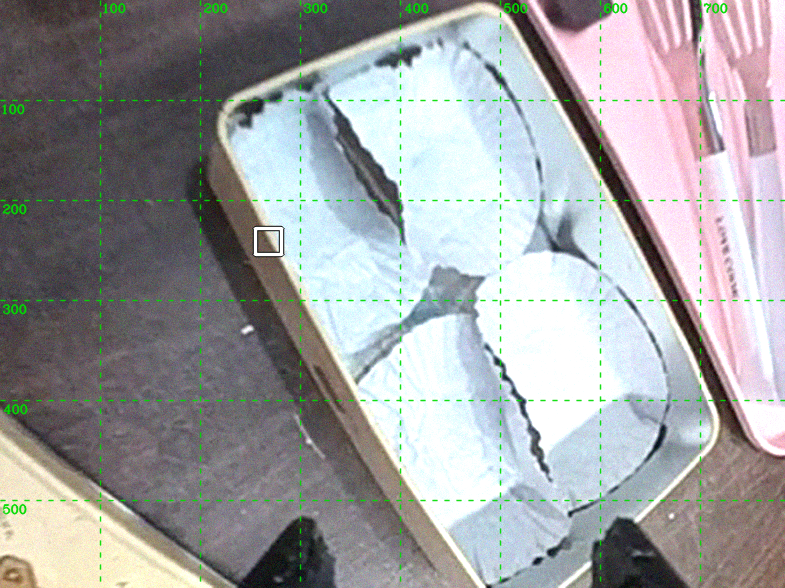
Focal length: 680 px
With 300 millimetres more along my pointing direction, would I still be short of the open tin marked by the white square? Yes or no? no
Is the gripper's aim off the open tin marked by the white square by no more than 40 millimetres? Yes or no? no
